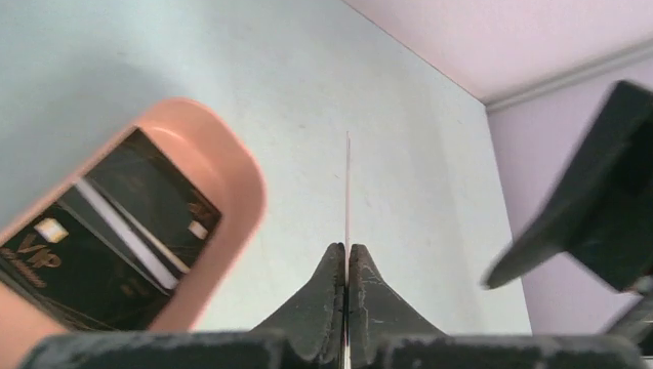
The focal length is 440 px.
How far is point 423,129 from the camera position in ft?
2.163

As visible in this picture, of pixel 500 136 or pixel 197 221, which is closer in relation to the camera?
pixel 197 221

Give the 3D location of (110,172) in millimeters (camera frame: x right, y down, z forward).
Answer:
(-129, -7, 270)

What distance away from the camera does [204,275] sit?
11.48 inches

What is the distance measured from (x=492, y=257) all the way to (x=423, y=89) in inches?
12.35

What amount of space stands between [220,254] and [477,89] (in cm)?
74.2

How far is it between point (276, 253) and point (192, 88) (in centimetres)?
14.6

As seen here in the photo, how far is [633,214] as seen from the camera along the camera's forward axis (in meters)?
0.221

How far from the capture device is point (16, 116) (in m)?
0.250

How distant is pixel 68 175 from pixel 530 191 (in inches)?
34.39

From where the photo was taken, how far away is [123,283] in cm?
25.8

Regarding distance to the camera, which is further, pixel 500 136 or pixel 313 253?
pixel 500 136

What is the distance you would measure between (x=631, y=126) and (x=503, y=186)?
0.780m

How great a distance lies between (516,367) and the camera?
0.102 feet

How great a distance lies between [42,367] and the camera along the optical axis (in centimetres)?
3.3

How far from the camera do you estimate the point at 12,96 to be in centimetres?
25.1

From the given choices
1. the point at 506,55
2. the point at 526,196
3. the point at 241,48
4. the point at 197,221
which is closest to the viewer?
the point at 197,221

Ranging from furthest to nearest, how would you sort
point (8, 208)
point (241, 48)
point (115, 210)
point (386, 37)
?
point (386, 37) → point (241, 48) → point (115, 210) → point (8, 208)

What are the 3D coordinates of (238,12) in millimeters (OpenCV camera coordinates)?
(-79, -155, 408)

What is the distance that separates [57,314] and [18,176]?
0.250 feet

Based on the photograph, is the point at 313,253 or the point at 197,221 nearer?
the point at 197,221

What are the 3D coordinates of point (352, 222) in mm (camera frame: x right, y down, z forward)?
(27, 40, 457)

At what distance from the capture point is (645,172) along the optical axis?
0.710ft
